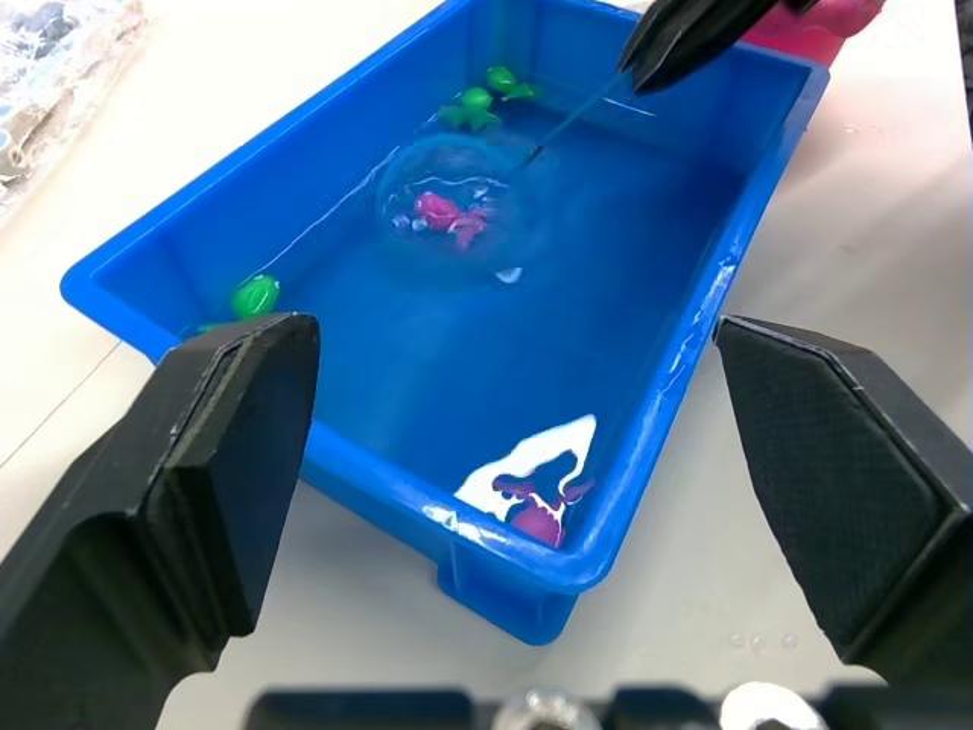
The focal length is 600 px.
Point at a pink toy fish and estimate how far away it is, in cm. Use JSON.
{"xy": [441, 213], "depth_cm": 28.8}
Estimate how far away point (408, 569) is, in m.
0.204
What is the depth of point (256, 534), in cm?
6.9
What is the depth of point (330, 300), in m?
0.260
